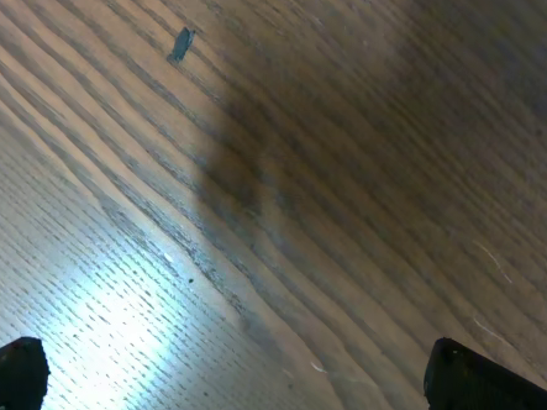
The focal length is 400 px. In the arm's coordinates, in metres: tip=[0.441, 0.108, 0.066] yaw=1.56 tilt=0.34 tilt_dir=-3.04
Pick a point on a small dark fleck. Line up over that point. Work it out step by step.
Small dark fleck: pixel (185, 35)
Where the gripper would land: (233, 274)
Offset right in the picture: about -0.020 m
Offset up in the picture: about 0.100 m
Picture right, in the arm's axes = (cos(yaw), sin(yaw)) = (cos(1.56), sin(1.56)) = (0.011, 1.000)
Picture up, in the arm's axes = (-sin(yaw), cos(yaw)) = (-1.000, 0.011)
Move = offset right * picture right + offset up * picture up = -0.020 * (0.011, 1.000) + 0.100 * (-1.000, 0.011) = (-0.100, -0.019) m
Target = tip + move = (0.441, 0.108) + (-0.100, -0.019) = (0.341, 0.089) m
Distance to move = sqrt((-0.100)^2 + (-0.019)^2) = 0.102 m
Already lined up (within 0.02 m)? 0.102 >= 0.02, so no
